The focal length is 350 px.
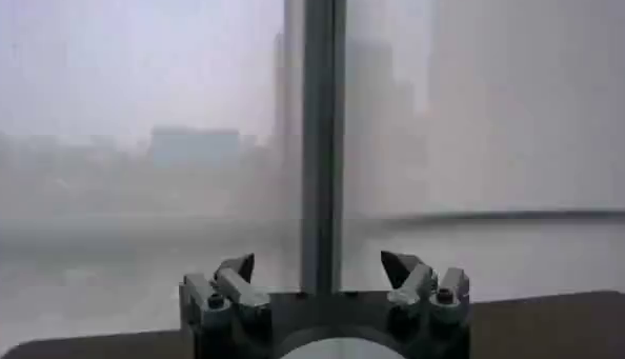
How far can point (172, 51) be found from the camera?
0.711m

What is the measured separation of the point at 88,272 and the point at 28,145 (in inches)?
10.90

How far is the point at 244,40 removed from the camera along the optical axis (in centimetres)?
74.2

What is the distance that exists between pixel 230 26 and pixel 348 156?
38.4cm

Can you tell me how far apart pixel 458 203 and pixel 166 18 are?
30.91 inches

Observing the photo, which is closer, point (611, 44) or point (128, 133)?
point (128, 133)

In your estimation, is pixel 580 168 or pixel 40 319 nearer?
pixel 40 319

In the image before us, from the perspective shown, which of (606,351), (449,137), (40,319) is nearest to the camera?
(606,351)

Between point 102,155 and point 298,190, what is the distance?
1.357 ft

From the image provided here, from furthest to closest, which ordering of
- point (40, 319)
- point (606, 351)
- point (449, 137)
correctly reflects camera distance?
point (449, 137) → point (40, 319) → point (606, 351)

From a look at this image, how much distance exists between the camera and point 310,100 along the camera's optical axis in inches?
30.82

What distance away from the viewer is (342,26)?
0.787 m

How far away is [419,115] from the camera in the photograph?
83.6 cm

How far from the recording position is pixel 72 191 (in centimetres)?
68.3

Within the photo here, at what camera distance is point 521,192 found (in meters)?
0.892

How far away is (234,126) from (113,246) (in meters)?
0.353

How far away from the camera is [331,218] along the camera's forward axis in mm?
815

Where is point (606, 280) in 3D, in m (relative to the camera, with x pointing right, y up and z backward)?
(0.781, -0.268, -0.941)

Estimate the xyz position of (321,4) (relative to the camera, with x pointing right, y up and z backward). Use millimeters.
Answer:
(20, 391, -773)

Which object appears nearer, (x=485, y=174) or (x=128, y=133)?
(x=128, y=133)

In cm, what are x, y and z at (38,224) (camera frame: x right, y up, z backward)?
(-54.6, -9.0, -67.1)

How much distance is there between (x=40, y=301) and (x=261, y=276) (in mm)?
444

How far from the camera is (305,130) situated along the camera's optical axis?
0.785 meters
